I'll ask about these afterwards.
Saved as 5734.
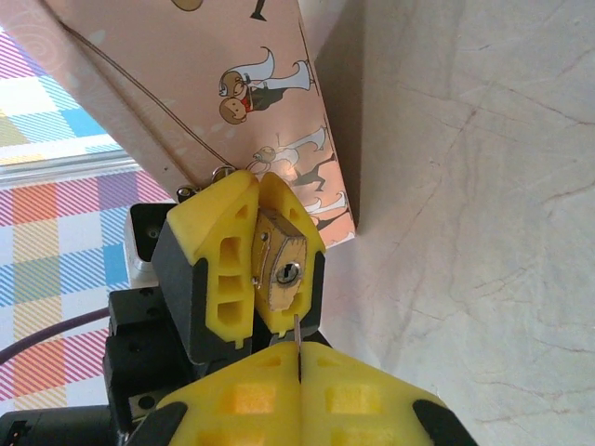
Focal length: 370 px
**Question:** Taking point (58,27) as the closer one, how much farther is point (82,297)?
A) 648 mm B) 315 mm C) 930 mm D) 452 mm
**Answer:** A) 648 mm

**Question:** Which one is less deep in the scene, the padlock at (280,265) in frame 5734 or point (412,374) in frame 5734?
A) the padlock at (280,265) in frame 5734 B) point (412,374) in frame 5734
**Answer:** A) the padlock at (280,265) in frame 5734

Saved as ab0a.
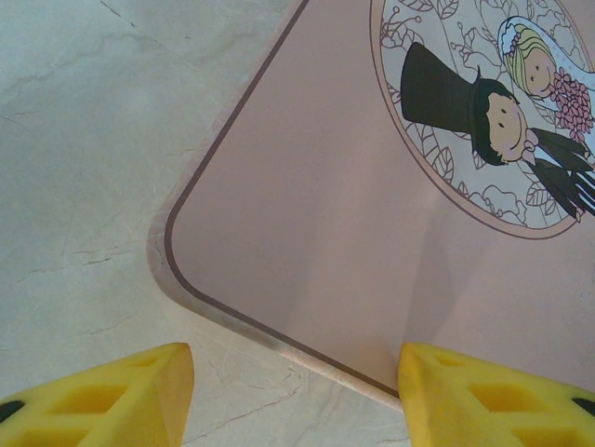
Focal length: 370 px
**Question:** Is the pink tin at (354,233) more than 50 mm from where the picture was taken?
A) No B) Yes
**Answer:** B) Yes

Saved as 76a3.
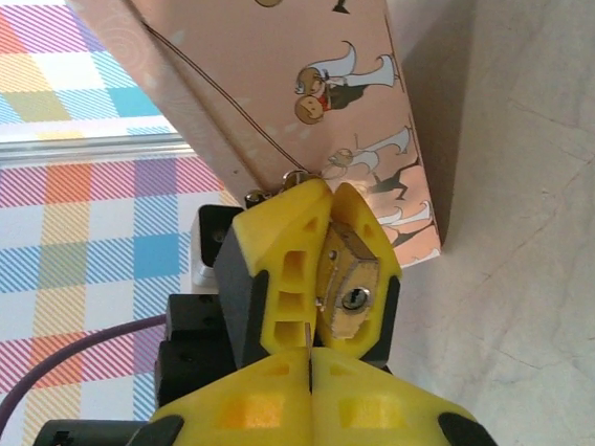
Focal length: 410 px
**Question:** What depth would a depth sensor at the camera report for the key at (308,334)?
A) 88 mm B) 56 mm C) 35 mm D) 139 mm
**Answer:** D) 139 mm

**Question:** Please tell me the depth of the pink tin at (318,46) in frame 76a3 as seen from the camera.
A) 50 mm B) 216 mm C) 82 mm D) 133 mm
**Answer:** D) 133 mm

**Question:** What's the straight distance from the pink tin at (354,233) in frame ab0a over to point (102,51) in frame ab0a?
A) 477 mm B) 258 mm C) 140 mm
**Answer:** C) 140 mm

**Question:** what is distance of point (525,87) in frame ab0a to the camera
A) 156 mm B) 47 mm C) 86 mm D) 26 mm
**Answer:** A) 156 mm

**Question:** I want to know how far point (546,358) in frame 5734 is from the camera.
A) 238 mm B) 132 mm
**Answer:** B) 132 mm

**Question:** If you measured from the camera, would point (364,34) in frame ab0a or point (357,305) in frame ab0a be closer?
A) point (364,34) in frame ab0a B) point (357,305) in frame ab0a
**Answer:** B) point (357,305) in frame ab0a

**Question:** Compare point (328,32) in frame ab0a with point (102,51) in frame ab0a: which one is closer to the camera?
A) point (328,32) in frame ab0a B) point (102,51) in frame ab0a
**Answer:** A) point (328,32) in frame ab0a

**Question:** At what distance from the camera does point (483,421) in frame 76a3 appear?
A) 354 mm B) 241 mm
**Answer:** B) 241 mm

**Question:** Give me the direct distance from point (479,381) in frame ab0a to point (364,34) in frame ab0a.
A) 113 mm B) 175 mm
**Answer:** A) 113 mm

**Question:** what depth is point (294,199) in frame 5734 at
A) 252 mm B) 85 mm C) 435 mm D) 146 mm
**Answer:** D) 146 mm

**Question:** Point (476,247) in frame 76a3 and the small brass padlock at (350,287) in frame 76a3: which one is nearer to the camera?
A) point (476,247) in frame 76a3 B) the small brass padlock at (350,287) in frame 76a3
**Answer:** B) the small brass padlock at (350,287) in frame 76a3

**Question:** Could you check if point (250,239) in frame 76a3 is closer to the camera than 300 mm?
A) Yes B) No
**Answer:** A) Yes

